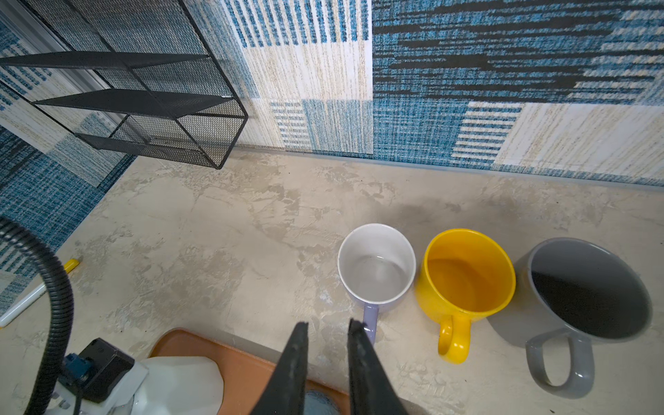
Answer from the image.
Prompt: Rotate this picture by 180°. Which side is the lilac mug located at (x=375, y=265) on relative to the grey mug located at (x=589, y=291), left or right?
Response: right

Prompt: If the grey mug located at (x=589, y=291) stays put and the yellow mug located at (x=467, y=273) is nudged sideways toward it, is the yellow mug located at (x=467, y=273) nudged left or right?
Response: right

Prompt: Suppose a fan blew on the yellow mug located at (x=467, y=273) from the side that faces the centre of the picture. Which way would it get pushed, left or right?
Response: right

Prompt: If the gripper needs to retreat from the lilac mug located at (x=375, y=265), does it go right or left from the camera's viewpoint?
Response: left

